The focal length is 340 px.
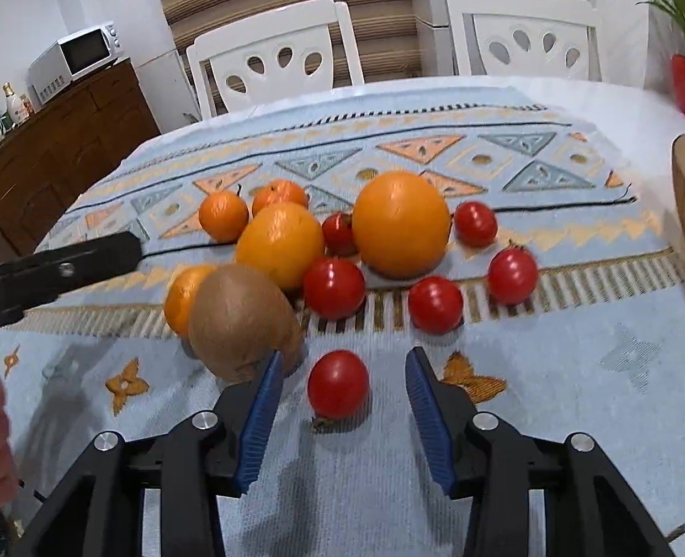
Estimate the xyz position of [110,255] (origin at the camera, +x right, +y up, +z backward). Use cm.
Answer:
(-9.8, 1.0, -12.0)

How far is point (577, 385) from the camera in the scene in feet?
0.43

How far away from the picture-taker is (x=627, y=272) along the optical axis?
16.3 centimetres

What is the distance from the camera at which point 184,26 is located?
1323 mm

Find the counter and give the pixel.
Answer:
(633, 101)

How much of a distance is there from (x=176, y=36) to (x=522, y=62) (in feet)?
5.80

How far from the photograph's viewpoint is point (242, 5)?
126.8cm

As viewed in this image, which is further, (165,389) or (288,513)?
(165,389)

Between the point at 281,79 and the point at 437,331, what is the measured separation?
67.2 centimetres

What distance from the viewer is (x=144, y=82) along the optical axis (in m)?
1.54

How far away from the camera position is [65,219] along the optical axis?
0.39m

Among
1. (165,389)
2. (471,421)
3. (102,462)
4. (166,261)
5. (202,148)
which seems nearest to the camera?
(102,462)

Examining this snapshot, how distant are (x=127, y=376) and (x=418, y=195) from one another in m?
0.22

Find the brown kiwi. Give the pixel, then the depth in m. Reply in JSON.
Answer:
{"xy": [243, 322], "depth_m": 0.138}

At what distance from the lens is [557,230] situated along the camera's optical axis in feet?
0.66

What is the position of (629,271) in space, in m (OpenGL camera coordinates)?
(0.186, 0.004, -0.163)

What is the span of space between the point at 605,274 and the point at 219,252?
276 mm

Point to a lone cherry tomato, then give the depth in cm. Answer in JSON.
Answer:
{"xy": [339, 384], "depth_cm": 14.0}

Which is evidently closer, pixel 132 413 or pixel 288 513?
pixel 288 513

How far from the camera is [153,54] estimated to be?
4.597ft

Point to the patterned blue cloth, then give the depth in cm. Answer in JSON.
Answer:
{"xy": [574, 374], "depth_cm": 13.7}
